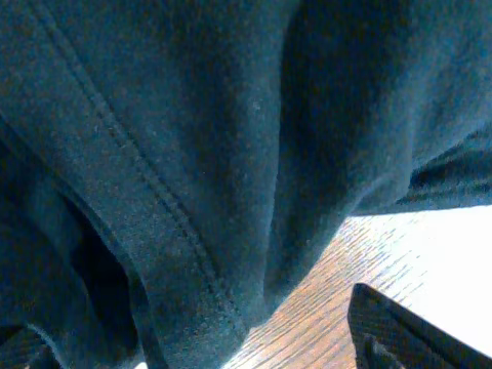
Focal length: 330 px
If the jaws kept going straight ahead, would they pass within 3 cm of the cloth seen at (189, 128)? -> no
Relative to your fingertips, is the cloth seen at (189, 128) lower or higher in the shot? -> higher
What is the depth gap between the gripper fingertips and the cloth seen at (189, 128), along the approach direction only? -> ~17 mm
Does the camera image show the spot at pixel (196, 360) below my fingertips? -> yes
